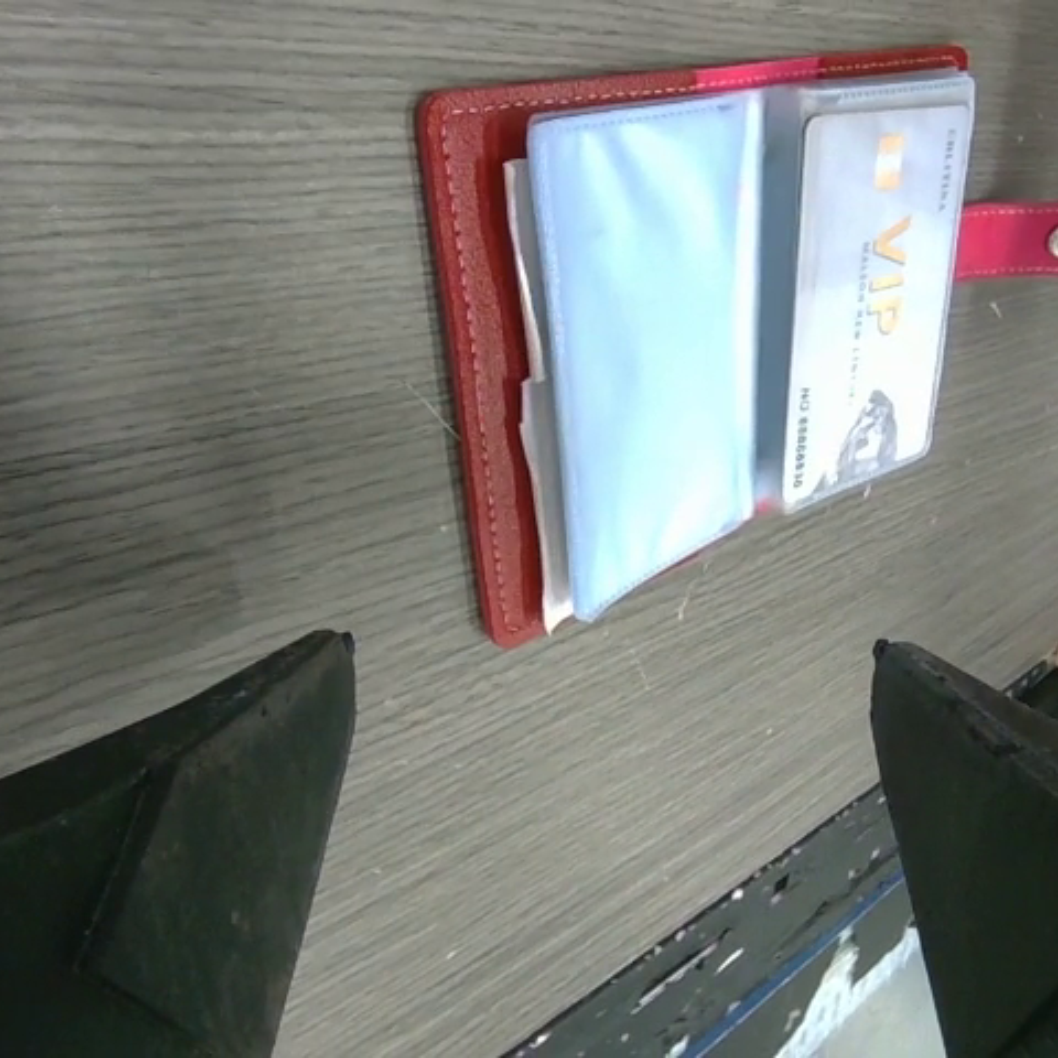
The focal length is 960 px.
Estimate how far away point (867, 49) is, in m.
0.218
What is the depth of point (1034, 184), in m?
0.293
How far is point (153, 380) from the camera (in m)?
0.135
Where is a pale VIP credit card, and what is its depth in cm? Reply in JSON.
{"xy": [882, 155], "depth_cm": 20.5}
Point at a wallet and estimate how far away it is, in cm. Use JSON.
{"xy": [668, 472], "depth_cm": 20.1}
